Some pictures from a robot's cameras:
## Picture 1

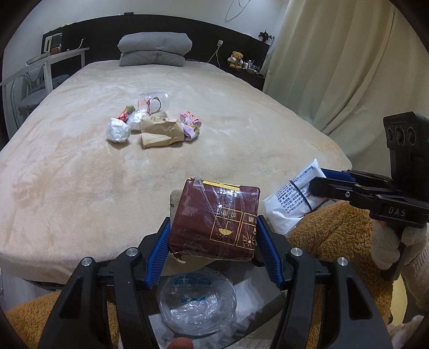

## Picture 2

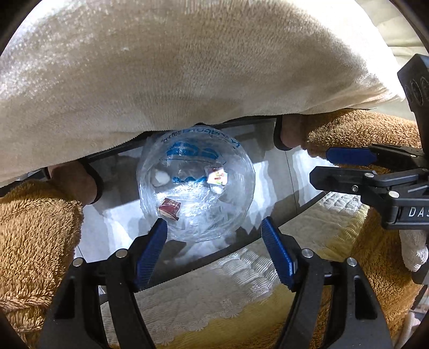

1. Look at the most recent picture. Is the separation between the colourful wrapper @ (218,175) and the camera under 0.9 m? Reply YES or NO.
YES
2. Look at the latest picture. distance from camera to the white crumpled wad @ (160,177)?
0.402 m
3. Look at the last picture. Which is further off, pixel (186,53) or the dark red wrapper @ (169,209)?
The dark red wrapper @ (169,209)
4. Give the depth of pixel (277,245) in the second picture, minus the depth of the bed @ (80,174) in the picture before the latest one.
-0.127 m
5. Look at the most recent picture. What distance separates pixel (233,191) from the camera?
0.431 m
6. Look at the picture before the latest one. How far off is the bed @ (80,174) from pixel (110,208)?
0.087 m
